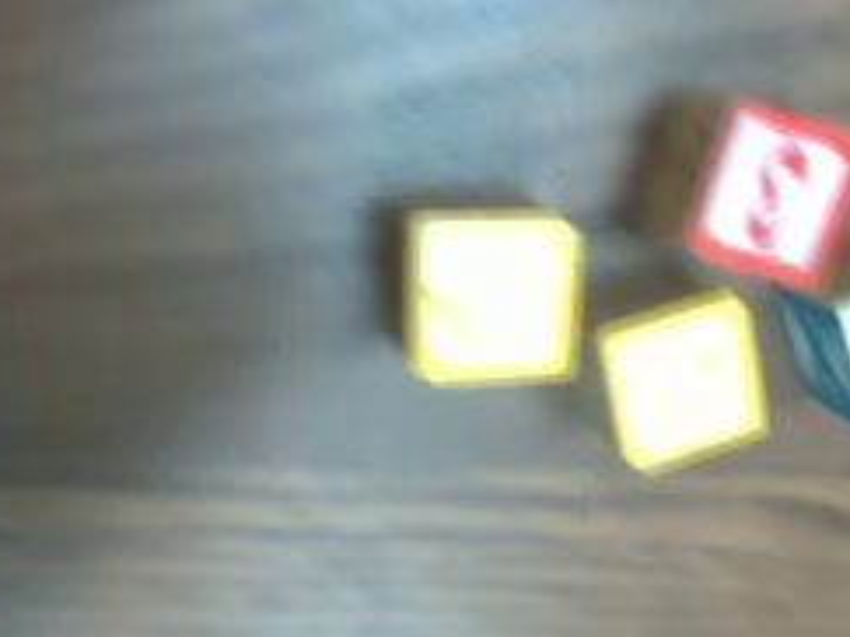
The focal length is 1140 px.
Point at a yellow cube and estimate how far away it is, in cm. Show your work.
Pixel: (680, 351)
Edges: (665, 304), (703, 457)
Span in the image = sqrt((703 - 665)^2 + (457 - 304)^2) = 158 px
Physical span ≈ 3.3 cm
Depth = focal length * physical span / span in the image = 1140 * 3.3 / 158 = 23.8 cm
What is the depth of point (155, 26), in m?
0.21
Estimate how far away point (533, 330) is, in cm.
21.5
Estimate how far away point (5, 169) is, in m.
0.21
